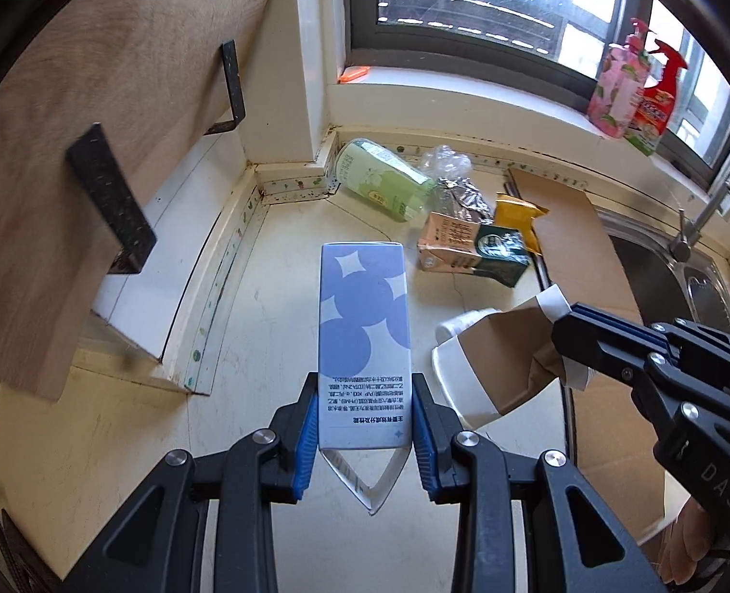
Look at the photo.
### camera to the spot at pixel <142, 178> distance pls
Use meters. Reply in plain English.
The spot at pixel <142, 178> sits 0.124m from the camera.

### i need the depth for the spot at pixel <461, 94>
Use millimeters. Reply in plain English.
The depth of the spot at pixel <461, 94> is 326mm.

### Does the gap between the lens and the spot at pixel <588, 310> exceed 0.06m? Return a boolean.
True

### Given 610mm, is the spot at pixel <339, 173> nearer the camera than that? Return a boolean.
True

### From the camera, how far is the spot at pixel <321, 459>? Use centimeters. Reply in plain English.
From the lens, the spot at pixel <321, 459> is about 20.0cm away.

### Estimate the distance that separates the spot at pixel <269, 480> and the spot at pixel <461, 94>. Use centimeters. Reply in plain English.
Measured in 3D, the distance from the spot at pixel <269, 480> to the spot at pixel <461, 94> is 44.9cm.

